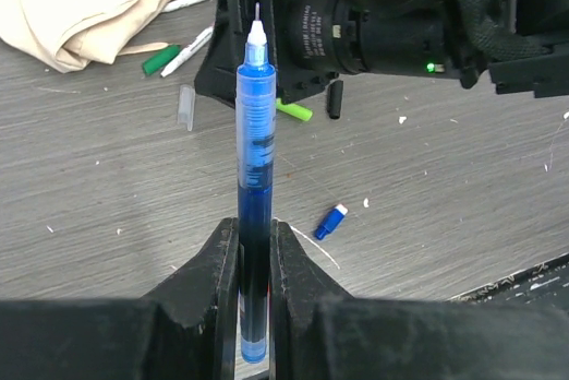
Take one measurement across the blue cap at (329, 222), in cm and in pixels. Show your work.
Actual span: about 4.0 cm
Edge pixels: (315, 237), (344, 208)
Span in the image = sqrt((344 - 315)^2 + (237 - 208)^2) = 41 px
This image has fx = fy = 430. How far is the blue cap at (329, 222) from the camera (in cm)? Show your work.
Depth = focal length * actual span / span in the image = 430 * 4.0 / 41 = 42.0 cm
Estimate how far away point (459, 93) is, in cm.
48.9
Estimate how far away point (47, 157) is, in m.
0.38
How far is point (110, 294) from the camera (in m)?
0.36
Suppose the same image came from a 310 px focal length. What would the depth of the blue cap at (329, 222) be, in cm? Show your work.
Depth = focal length * actual span / span in the image = 310 * 4.0 / 41 = 30.2 cm
